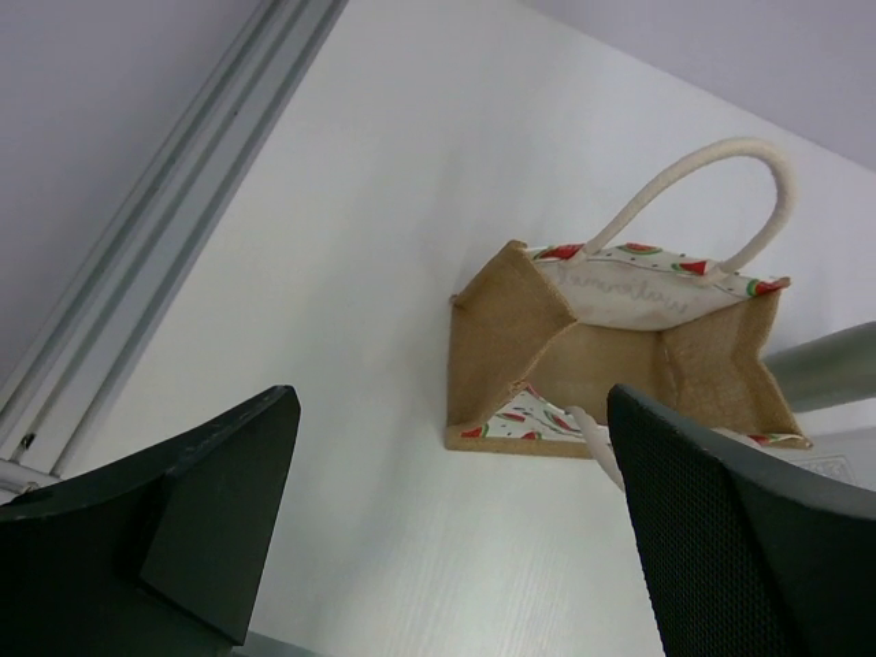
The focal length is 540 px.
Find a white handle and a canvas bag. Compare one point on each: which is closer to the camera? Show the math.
White handle: pixel (743, 147), depth: about 28.5 cm
Canvas bag: pixel (555, 325), depth: about 35.0 cm
Depths: 28.5 < 35.0
Closer to the camera: white handle
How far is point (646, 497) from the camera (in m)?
0.120
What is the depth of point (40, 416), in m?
0.407
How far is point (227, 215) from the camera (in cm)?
47.7
